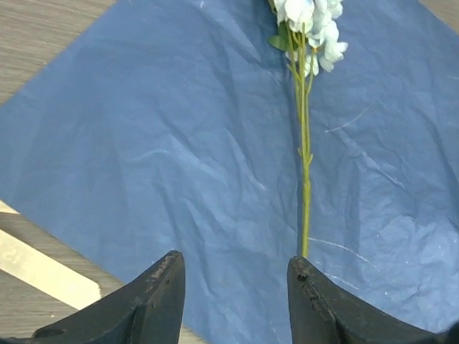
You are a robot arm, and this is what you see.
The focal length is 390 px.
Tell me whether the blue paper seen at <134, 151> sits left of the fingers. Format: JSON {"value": true}
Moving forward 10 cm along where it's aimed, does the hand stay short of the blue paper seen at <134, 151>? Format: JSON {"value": true}
